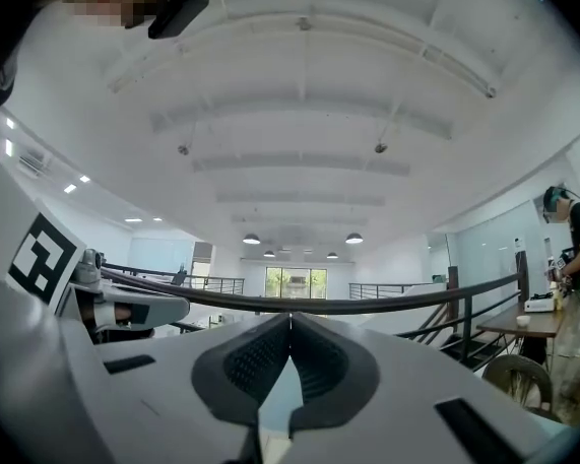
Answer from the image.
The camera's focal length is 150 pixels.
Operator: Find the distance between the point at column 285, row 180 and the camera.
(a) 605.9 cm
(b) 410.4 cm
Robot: (b)
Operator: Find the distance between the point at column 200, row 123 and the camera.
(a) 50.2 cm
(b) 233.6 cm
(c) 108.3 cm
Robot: (b)
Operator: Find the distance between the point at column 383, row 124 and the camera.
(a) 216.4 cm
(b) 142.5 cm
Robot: (a)
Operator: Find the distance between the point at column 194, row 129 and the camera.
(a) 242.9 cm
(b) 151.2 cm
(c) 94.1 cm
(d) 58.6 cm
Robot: (a)
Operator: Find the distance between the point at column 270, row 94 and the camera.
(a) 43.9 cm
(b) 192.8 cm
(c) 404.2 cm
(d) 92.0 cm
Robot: (b)
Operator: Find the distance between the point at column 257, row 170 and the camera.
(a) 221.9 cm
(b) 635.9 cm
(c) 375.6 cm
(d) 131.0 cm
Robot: (c)
